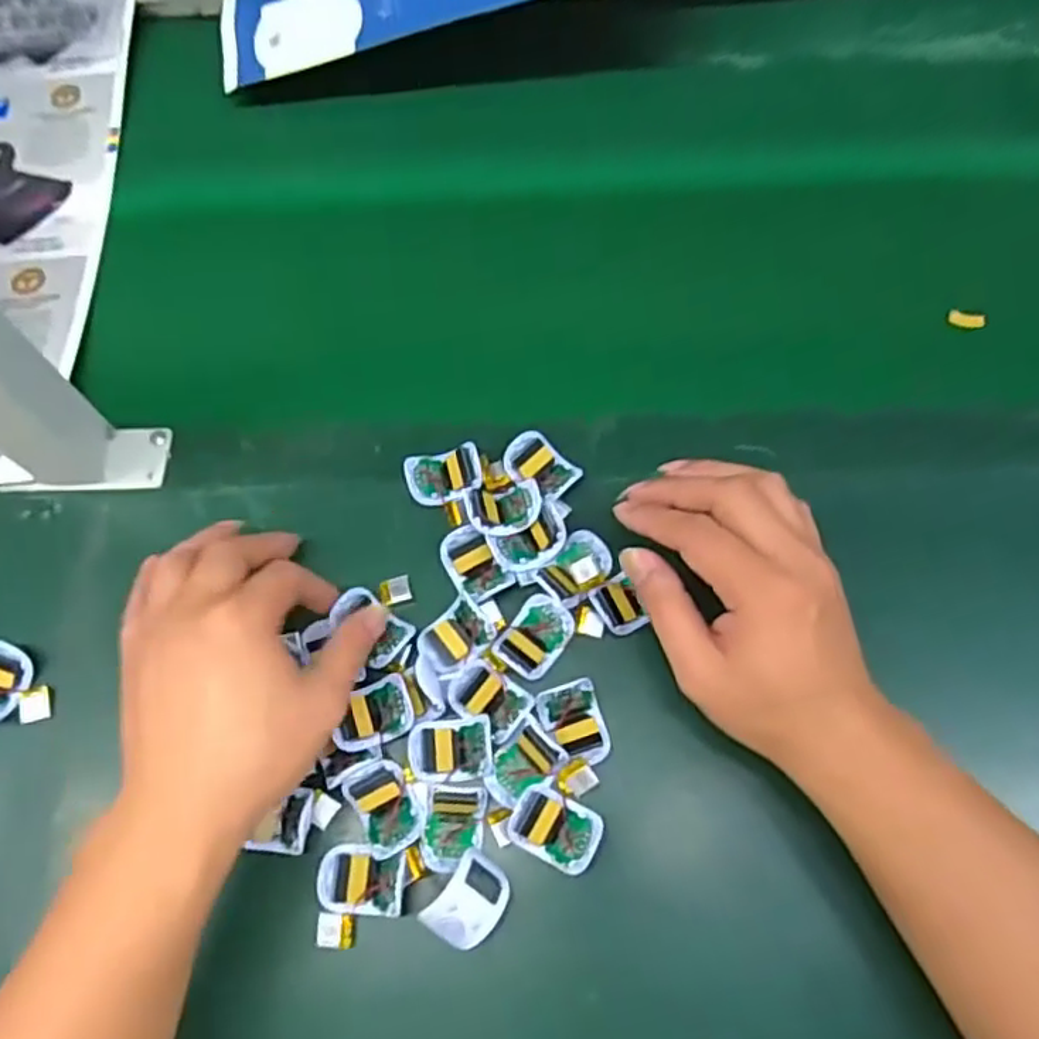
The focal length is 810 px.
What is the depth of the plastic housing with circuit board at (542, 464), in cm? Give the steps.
Opposite edges: (510, 442), (567, 492)
Real span ≈ 4.3 cm
Span in pixels = √((567 − 510)² + (492 − 442)²) = 76 px
Depth = focal length × real span / span in pixels = 810 × 4.3 / 76 = 45.8 cm
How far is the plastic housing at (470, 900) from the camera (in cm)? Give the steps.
Opposite edges: (498, 867), (442, 940)
Real span ≈ 4.3 cm
Span in pixels = √((498 − 442)² + (940 − 867)²) = 92 px
Depth = focal length × real span / span in pixels = 810 × 4.3 / 92 = 37.9 cm
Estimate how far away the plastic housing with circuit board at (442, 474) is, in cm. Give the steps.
Opposite edges: (406, 486), (481, 467)
Real span ≈ 4.5 cm
Span in pixels = √((481 − 406)² + (486 − 467)²) = 77 px
Depth = focal length × real span / span in pixels = 810 × 4.5 / 77 = 47.3 cm
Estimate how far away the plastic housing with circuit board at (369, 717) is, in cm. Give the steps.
Opposite edges: (333, 738), (412, 701)
Real span ≈ 4.4 cm
Span in pixels = √((412 − 333)² + (738 − 701)²) = 87 px
Depth = focal length × real span / span in pixels = 810 × 4.4 / 87 = 41.0 cm
